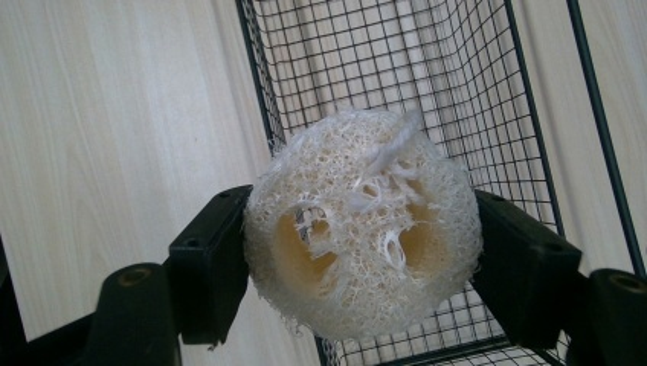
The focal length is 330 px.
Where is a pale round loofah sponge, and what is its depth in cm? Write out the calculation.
Position in the image: (362, 224)
Opposite edges: (268, 298), (447, 159)
Apparent size = √((447 − 268)² + (298 − 159)²) = 227 px
Physical size ≈ 5.1 cm
Depth = focal length × physical size ÷ apparent size = 330 × 5.1 ÷ 227 = 7.4 cm
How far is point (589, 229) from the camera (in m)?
0.26
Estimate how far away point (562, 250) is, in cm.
6.3
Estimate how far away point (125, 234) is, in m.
0.26
